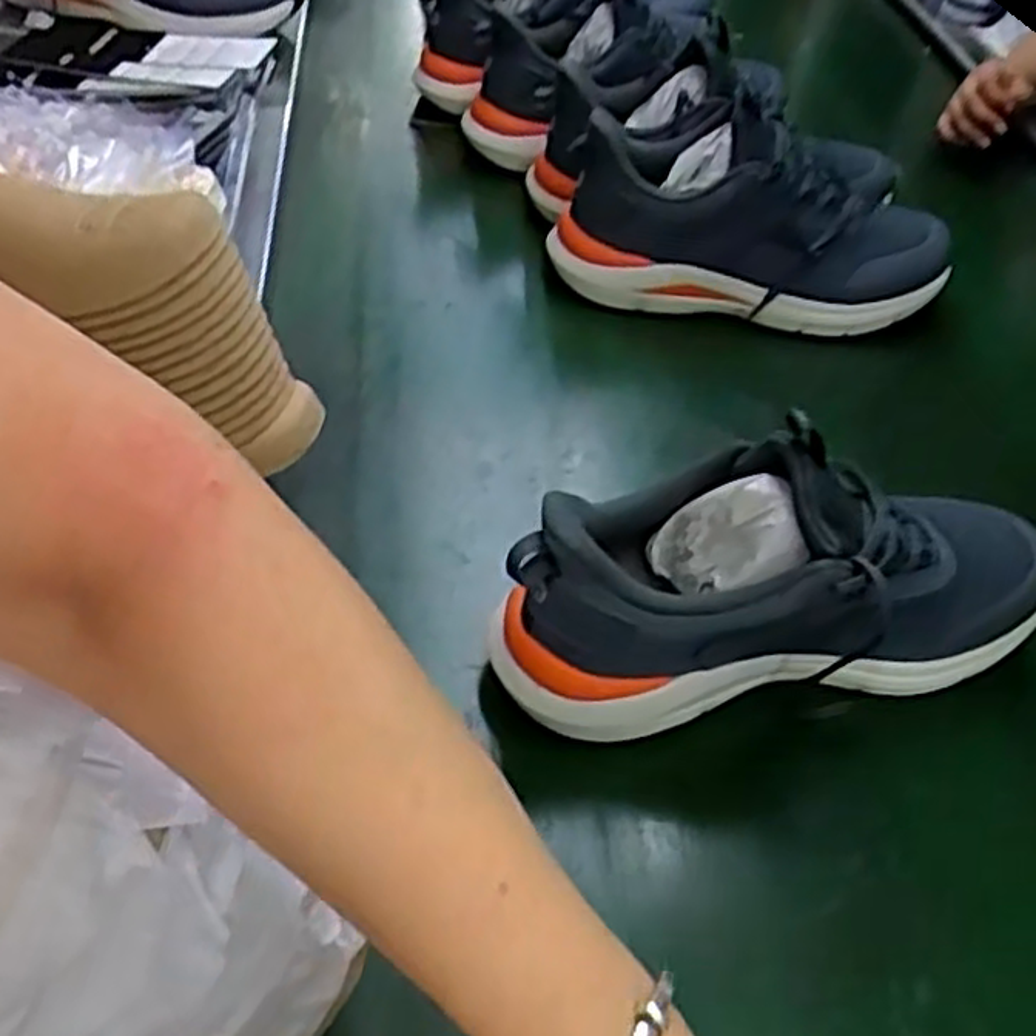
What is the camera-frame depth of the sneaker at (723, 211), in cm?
83.9
